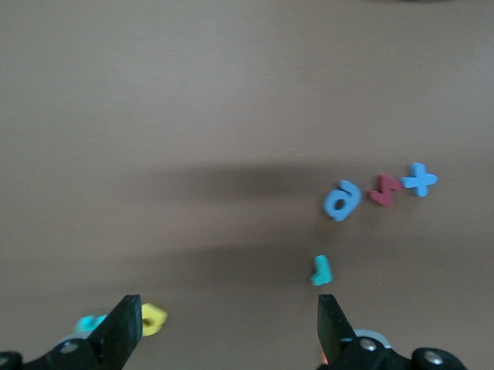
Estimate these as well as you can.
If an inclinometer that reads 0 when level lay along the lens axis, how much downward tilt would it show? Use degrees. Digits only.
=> 79
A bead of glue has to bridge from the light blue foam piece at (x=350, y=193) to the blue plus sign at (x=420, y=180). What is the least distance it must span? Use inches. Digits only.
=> 1.5
